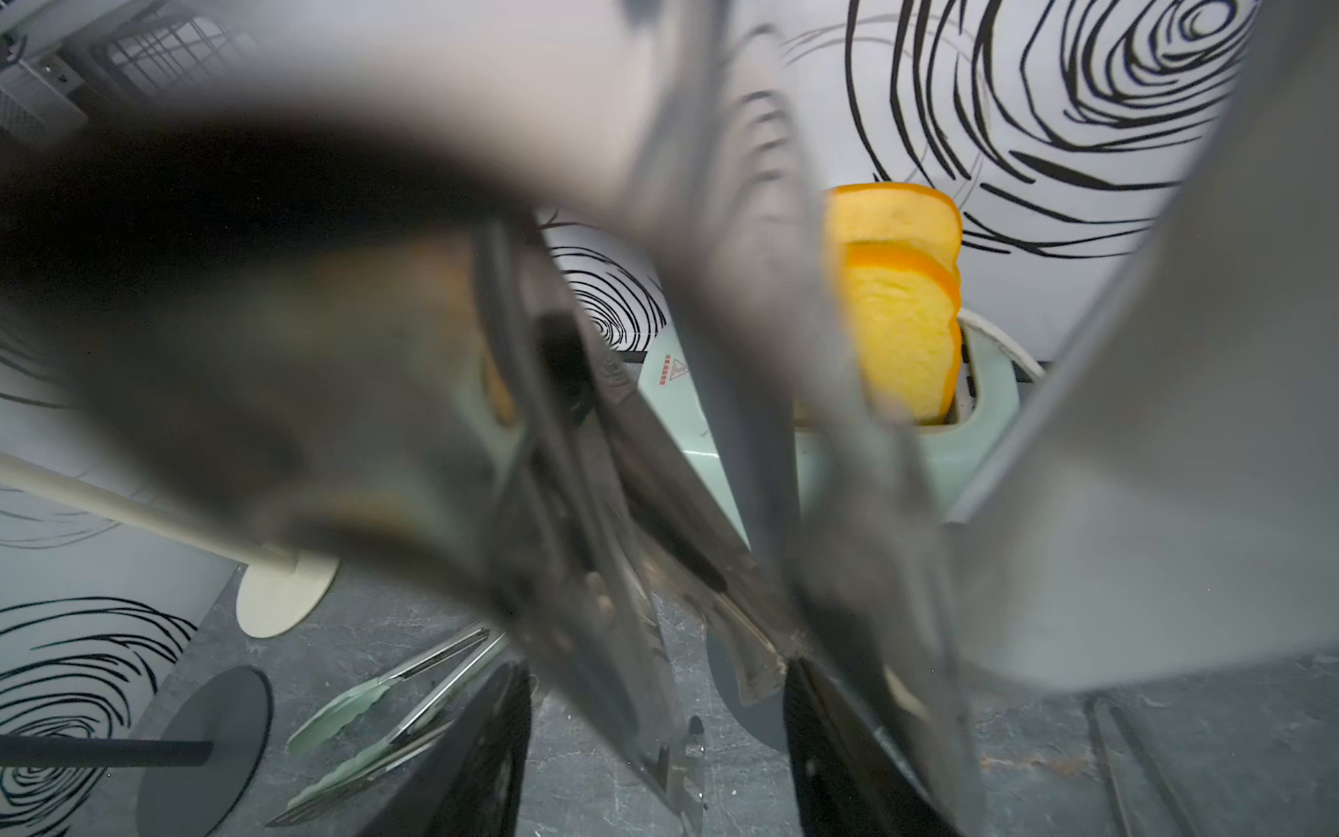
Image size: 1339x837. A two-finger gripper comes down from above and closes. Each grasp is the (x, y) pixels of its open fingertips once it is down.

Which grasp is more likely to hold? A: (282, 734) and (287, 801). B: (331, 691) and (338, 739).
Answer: B

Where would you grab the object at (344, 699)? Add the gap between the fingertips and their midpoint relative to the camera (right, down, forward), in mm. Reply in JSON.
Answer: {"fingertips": [[349, 680], [357, 723]], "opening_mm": 41, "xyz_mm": [-281, 247, 434]}

